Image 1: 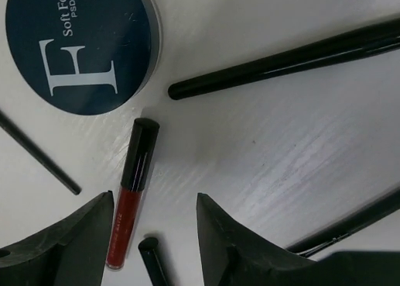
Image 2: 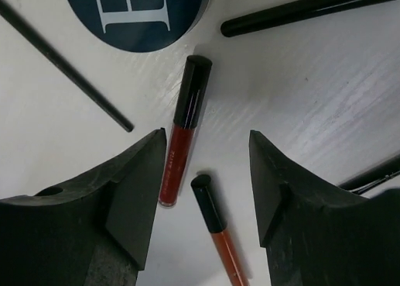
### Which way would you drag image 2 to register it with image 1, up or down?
Down

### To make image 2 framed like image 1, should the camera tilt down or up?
Up

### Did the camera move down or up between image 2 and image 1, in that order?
Up

